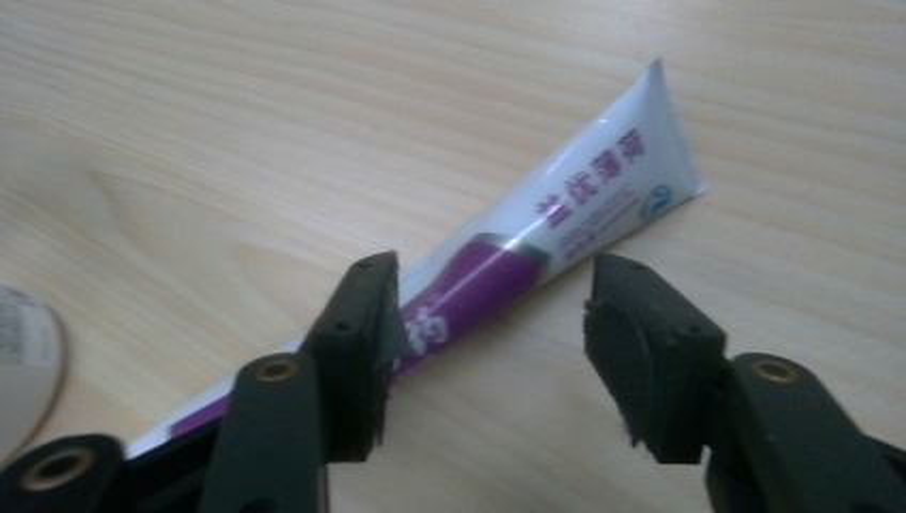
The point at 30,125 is 0.0 centimetres above the work surface.
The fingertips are 4.3 centimetres off the work surface.
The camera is 15.1 centimetres above the work surface.
